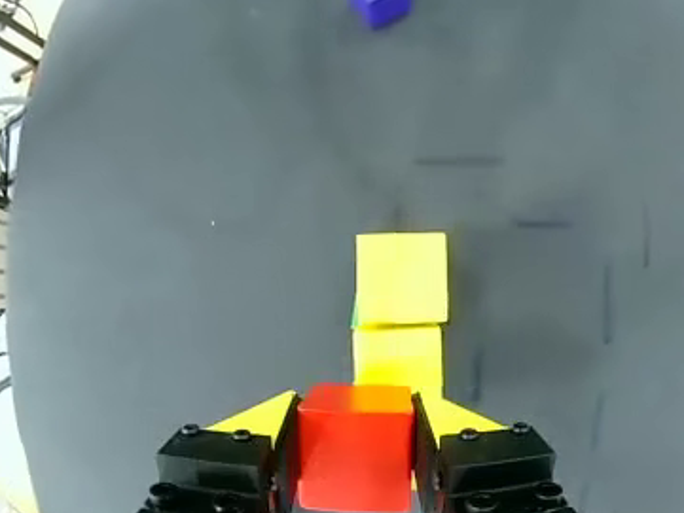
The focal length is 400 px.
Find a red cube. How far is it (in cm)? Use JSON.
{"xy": [355, 426], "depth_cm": 9.1}
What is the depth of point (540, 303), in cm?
21.4
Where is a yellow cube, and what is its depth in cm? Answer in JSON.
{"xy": [402, 265], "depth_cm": 13.0}
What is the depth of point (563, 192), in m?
0.22
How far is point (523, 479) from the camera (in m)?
0.06
